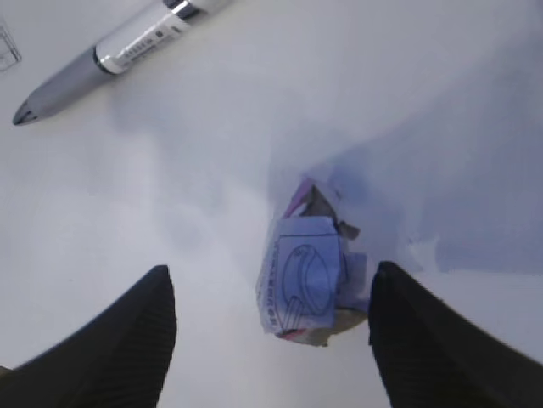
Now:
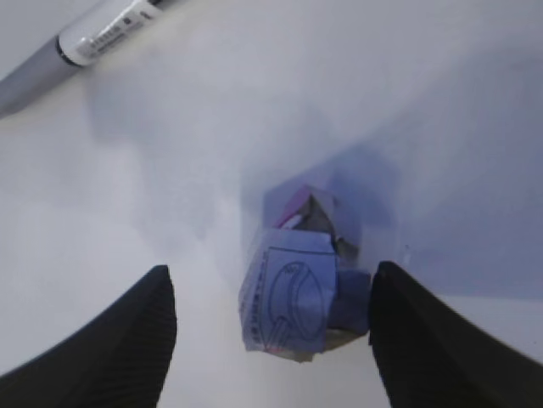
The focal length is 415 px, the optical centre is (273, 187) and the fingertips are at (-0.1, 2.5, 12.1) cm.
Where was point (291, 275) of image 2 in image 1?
[299, 257]
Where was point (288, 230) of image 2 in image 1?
[296, 218]
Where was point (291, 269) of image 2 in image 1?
[299, 252]
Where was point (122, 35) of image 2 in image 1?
[154, 46]
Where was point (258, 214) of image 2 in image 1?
[273, 204]
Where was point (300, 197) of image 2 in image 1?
[304, 187]
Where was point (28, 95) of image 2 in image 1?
[64, 100]
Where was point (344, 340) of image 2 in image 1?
[355, 322]
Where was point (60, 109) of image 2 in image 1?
[92, 113]
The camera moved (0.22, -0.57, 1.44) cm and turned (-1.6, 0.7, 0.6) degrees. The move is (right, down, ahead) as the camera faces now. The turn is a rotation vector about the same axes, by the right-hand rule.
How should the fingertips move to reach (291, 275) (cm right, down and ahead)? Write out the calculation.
Match in image 1: (299, 257)
Lens distortion: small
Without the rotation = (299, 257) rotated by (1.6, -0.7, -0.6) degrees = (294, 245)
Shift in y = 245 - 275 = -30 px
Pixels from centre = 245 - 187 = 58 px
Depth = (focal length × move down - pixels from centre × move ahead) / shift = (415 × (-0.57) - 58 × 1.44) / (-30) = (-236.55 - 83.52) / (-30) = -320.07 / (-30) = 10.7 cm
Right of the camera = (x - centre x) × depth / focal length = (291 - 273) × 10.7 / 415 = 0.5 cm
Down from the camera = (y - centre y) × depth / focal length = (275 - 187) × 10.7 / 415 = 2.3 cm
From the fingertips = (right, down, depth) - fingertips = (0.5, 2.3, 10.7) - (-0.1, 2.5, 12.1) = (0.6, -0.2, -1.4) cm
Would the fingertips close on that exact spot? yes
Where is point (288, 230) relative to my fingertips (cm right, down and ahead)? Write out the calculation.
Match in image 1: (296, 218)
Lens distortion: small
Without the rotation = (296, 218) rotated by (1.6, -0.7, -0.6) degrees = (291, 206)
Shift in y = 206 - 230 = -24 px
Pixels from centre = 206 - 187 = 19 px
Depth = (focal length × move down - pixels from centre × move ahead) / shift = (415 × (-0.57) - 19 × 1.44) / (-24) = (-236.55 - 27.36) / (-24) = -263.91 / (-24) = 11.0 cm
Right of the camera = (x - centre x) × depth / focal length = (288 - 273) × 11.0 / 415 = 0.4 cm
Down from the camera = (y - centre y) × depth / focal length = (230 - 187) × 11.0 / 415 = 1.1 cm
From the fingertips = (right, down, depth) - fingertips = (0.4, 1.1, 11.0) - (-0.1, 2.5, 12.1) = (0.5, -1.4, -1.1) cm
Would the fingertips close on that exact spot? maybe
